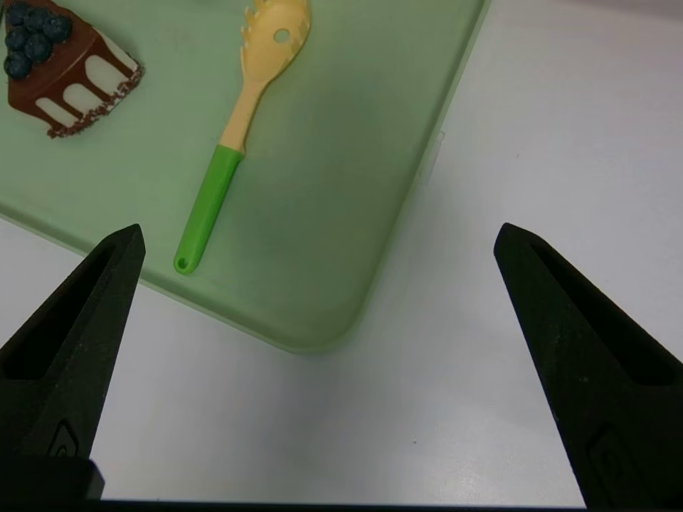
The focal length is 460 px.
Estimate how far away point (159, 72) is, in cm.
29.4
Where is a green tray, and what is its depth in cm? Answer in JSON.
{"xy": [348, 118], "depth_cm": 26.1}
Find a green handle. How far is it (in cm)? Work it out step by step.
Location: (225, 161)
Endpoints: (182, 273), (231, 148)
Apparent span = √((231 - 182)² + (273 - 148)²) = 134 px
True span ≈ 7.7 cm
Distance from the camera = focal length × true span / apparent span = 460 × 7.7 / 134 = 26.4 cm
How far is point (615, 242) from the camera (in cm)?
22.3
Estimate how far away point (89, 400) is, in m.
0.085
